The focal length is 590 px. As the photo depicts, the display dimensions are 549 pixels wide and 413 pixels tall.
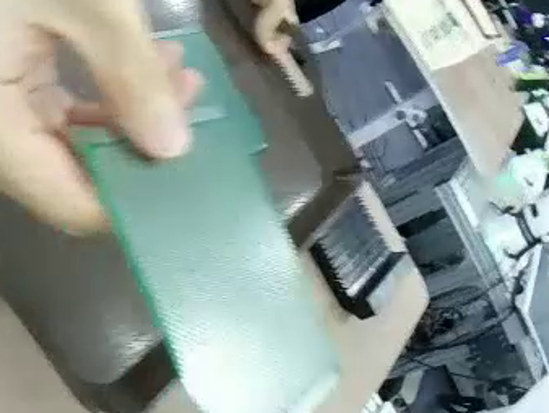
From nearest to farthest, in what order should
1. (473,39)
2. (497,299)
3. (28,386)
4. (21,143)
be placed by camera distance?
(21,143) → (28,386) → (473,39) → (497,299)

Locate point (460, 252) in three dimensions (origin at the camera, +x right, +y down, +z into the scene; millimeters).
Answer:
(778, 175, 2361)

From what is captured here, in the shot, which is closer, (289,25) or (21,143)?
(21,143)

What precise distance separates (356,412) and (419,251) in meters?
1.80

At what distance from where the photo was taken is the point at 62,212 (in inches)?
7.27

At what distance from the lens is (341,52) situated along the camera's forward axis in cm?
361.3

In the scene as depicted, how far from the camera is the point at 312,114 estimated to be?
1.871 ft

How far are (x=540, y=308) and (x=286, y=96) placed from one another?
168.9 cm

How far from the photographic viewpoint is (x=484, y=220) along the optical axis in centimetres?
189.7

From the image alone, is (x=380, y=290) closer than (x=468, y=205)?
Yes

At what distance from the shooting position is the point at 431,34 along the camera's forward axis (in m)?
1.70

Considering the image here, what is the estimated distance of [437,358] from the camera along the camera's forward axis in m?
2.02

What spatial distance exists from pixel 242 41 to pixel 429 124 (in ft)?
11.41

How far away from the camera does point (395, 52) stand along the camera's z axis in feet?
14.36

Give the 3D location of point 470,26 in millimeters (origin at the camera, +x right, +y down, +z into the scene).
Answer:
(601, -549, 1666)

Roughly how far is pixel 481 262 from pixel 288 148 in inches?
57.20

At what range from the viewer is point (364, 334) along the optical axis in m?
0.85
